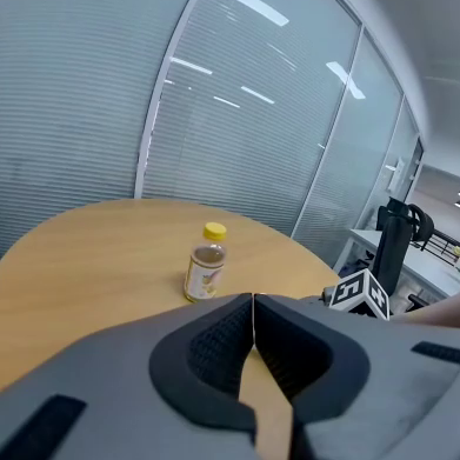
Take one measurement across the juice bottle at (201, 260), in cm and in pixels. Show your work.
Actual size ≈ 6.3 cm
Endpoints: (189, 258), (223, 266)
Apparent size = √((223 - 189)² + (266 - 258)²) = 35 px
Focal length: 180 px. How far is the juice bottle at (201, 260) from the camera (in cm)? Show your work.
Depth = focal length · actual size / apparent size = 180 · 6.3 / 35 = 32.4 cm
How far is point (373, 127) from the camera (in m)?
1.407
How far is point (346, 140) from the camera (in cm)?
128.6
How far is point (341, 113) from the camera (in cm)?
114.3
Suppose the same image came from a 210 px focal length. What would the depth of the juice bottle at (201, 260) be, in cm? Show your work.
Depth = focal length · actual size / apparent size = 210 · 6.3 / 35 = 37.8 cm
